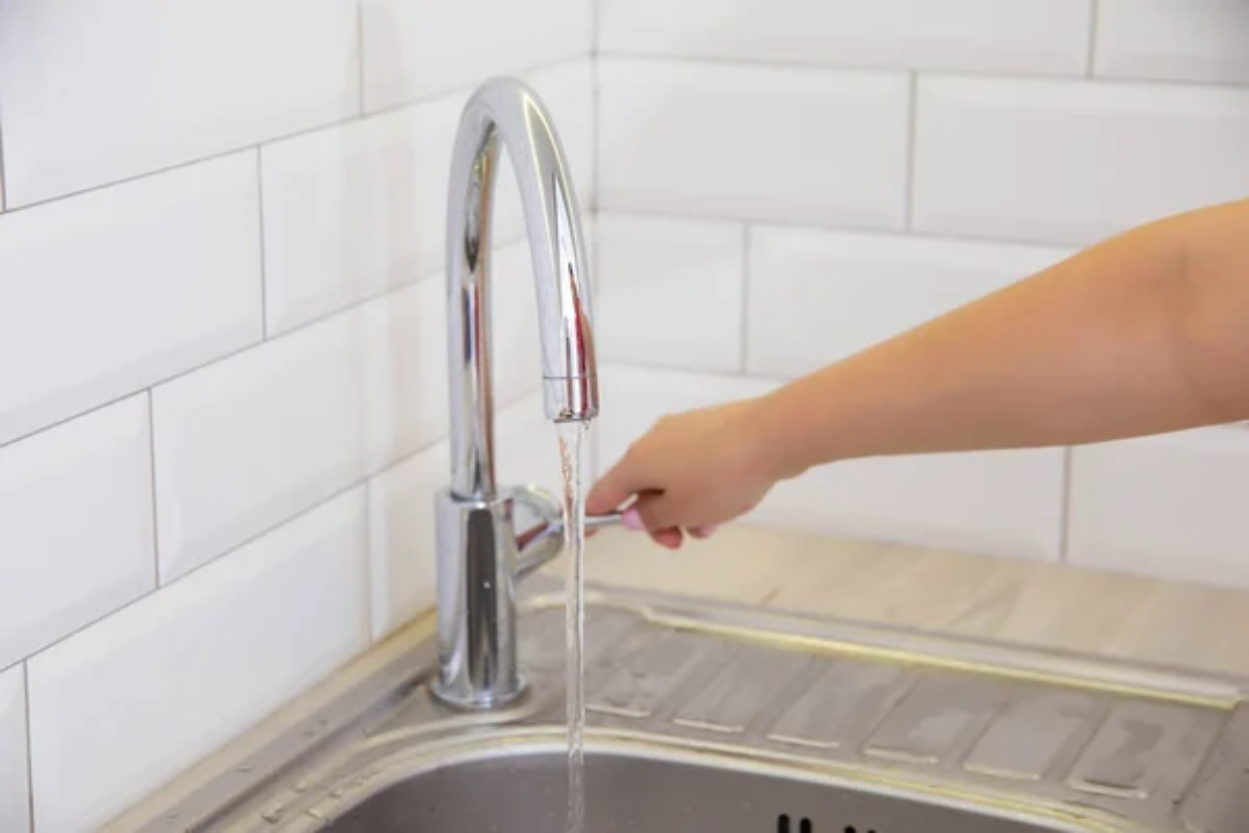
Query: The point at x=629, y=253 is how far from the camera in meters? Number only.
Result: 2.0
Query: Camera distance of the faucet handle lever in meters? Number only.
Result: 1.7
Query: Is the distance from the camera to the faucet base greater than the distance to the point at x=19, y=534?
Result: Yes
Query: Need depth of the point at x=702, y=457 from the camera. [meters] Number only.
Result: 1.7
